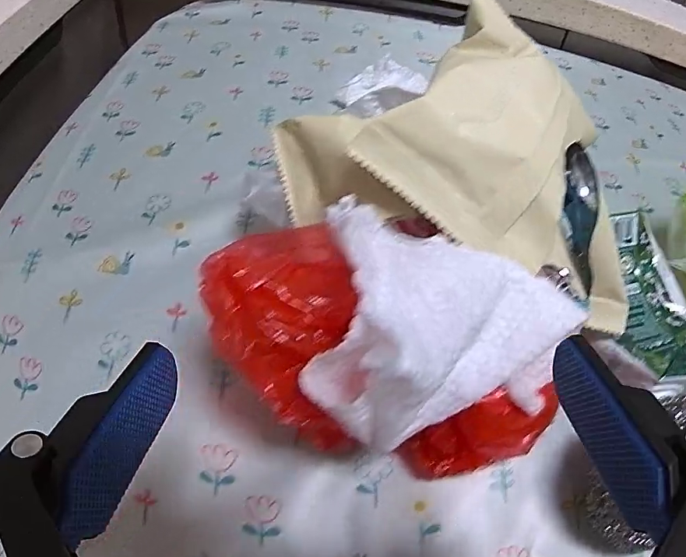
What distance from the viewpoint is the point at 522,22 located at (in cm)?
41.0

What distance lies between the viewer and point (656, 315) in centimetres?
22.2

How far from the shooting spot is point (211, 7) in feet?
1.375

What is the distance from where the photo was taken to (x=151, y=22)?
457 millimetres

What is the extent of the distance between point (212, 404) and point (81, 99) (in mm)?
395

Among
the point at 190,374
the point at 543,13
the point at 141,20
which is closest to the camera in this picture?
the point at 190,374

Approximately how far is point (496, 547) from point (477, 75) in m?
0.200

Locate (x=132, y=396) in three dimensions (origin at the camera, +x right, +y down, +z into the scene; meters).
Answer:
(-0.044, 0.026, 0.093)

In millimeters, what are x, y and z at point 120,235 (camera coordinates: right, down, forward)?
(-129, -21, 257)

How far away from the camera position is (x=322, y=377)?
0.126 metres

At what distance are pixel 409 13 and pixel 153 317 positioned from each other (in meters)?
0.382

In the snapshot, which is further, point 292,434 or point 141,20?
point 141,20

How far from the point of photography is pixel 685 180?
1.052 feet

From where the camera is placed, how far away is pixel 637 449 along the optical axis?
0.231 feet

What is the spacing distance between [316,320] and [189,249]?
5.49 inches

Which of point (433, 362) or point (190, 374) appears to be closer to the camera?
point (433, 362)

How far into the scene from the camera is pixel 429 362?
0.123 metres

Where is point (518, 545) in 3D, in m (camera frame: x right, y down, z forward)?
(0.074, 0.121, 0.178)

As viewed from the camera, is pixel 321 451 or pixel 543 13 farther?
pixel 543 13

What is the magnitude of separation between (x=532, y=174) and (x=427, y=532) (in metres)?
0.153

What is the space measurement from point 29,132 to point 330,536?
397 mm

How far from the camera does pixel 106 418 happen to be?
0.083 m

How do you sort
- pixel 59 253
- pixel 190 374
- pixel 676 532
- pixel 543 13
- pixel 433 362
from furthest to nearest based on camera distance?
pixel 543 13, pixel 59 253, pixel 190 374, pixel 433 362, pixel 676 532
